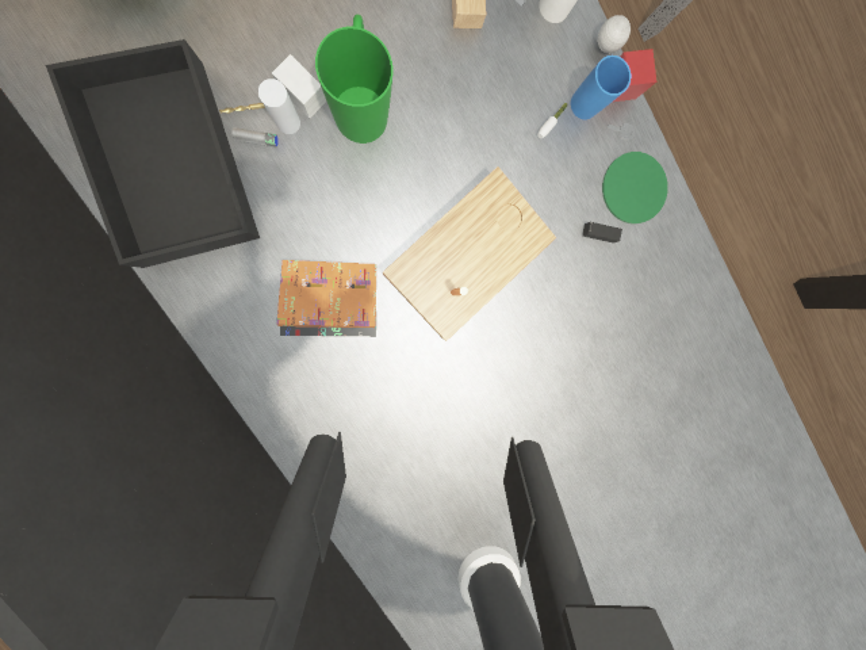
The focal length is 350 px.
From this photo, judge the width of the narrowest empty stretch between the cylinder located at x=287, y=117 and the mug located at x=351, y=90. 40 mm.
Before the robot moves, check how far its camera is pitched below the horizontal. 81°.
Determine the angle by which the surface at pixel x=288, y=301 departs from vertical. 73°.
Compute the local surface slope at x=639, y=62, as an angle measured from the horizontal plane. 0°.
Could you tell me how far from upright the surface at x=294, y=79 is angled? 90°.
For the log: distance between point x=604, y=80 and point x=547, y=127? 96 mm.
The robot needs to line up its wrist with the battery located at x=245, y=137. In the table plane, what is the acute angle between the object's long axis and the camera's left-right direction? 6°.
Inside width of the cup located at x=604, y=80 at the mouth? 44 mm.
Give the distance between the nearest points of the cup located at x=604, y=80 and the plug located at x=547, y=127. 8 mm.
